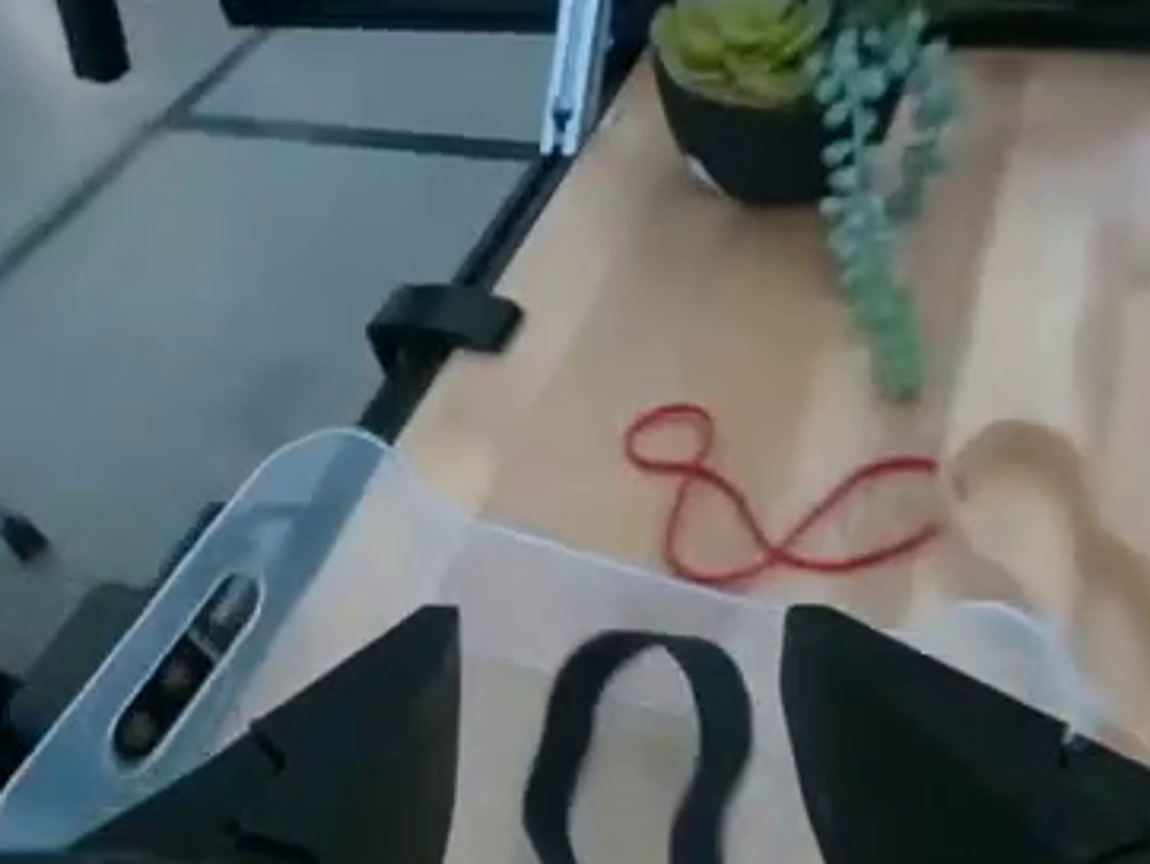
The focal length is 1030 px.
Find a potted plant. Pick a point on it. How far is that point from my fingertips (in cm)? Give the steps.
Where the fingertips would meet: at (619, 644), depth ≈ 10.9 cm
Potted plant: at (802, 55), depth ≈ 36.9 cm
Ahead = object depth − fingertip depth = 36.9 − 10.9 = 26.0 cm
Right of the fingertips ≈ 9.1 cm
Down from the fingertips ≈ -16.7 cm
Straight-line distance = √(ahead² + right² + down²) = √(26.0² + 9.1² + (-16.7)²) = 32.2 cm
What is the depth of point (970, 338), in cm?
35.5
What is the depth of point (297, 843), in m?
0.059
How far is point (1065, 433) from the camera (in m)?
0.308
